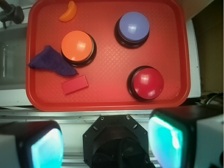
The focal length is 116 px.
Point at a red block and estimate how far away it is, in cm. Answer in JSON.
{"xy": [75, 84], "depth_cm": 28.3}
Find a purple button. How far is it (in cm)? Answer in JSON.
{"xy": [133, 27], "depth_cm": 26.4}
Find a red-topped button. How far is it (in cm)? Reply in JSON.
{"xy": [147, 82], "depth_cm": 25.6}
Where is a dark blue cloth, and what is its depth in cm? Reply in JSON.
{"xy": [51, 62], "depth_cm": 28.1}
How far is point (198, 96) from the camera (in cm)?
30.3
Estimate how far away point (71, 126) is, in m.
0.298
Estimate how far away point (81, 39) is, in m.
0.257
